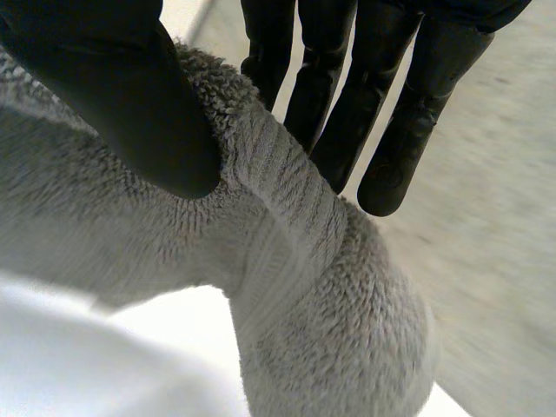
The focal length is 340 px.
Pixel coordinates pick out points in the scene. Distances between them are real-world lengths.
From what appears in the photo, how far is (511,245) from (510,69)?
0.26 meters

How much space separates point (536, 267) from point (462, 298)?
10.7 centimetres

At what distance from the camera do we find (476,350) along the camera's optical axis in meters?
0.51

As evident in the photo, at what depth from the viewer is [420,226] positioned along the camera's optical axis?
55.7cm

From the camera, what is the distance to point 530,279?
0.48 meters

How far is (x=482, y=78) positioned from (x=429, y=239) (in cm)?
26.0

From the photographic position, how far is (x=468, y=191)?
0.52m

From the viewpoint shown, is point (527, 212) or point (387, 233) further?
point (387, 233)

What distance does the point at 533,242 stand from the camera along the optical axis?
1.570 feet

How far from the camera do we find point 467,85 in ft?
1.74

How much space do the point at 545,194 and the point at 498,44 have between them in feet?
0.77

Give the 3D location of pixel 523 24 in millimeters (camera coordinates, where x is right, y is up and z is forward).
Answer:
(362, 264, 495)

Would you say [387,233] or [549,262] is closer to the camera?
[549,262]

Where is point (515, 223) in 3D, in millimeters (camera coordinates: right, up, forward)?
(348, -26, 491)

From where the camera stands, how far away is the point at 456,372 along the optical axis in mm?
521

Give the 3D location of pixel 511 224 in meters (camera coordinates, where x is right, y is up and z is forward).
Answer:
(0.344, -0.027, 0.493)

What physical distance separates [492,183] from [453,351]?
263mm

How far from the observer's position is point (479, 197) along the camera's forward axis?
51.5 cm

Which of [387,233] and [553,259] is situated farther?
[387,233]

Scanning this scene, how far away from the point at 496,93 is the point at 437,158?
0.12m

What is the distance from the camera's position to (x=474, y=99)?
0.52 meters
